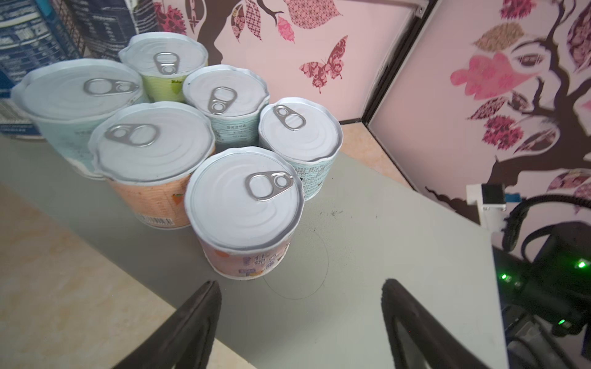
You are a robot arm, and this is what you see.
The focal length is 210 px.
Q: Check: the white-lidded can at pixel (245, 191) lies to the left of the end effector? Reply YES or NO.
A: YES.
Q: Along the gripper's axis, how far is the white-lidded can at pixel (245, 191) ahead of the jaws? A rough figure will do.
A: 5 cm.
